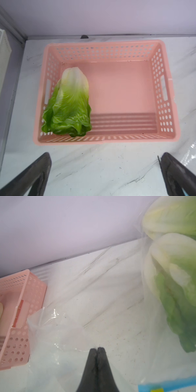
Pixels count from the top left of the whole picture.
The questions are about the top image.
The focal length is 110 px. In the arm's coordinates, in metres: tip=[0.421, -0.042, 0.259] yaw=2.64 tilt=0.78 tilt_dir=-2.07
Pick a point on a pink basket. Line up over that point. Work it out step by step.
Pink basket: at (106, 140)
Going straight down, the gripper lands at: (108, 143)
Gap right in the image ≈ -0.006 m
Gap up in the image ≈ 0.006 m
Image right, in the arm's axes = (cos(yaw), sin(yaw)) = (cos(2.64), sin(2.64)) = (-0.877, 0.481)
Image up, in the arm's axes = (-sin(yaw), cos(yaw)) = (-0.481, -0.877)
Move = gap right × image right + gap up × image up = -0.006 × (-0.877, 0.481) + 0.006 × (-0.481, -0.877) = (0.002, -0.008) m
Goal = tip + move = (0.421, -0.042) + (0.002, -0.008) = (0.423, -0.050) m
Length of the move = √(0.002² + (-0.008)²) = 0.008 m
Lined up before moving (within 0.02 m)? 0.008 < 0.02, so yes
